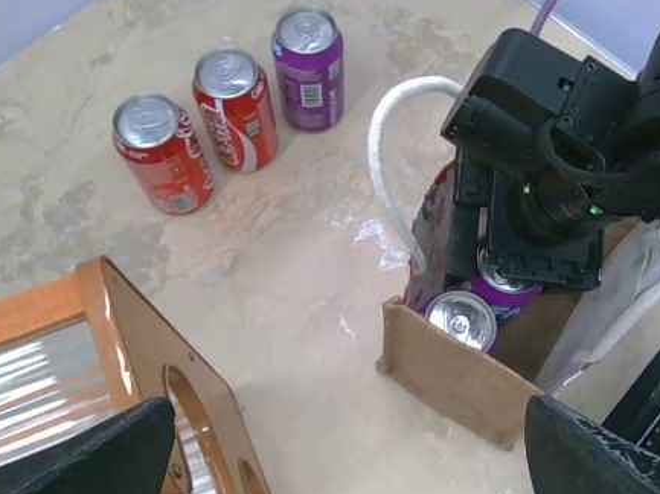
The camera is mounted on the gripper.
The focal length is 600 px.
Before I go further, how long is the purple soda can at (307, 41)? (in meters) 0.116 m.
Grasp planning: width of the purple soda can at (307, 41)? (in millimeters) 59 mm.
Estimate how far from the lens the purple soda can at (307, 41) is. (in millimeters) 514 mm.
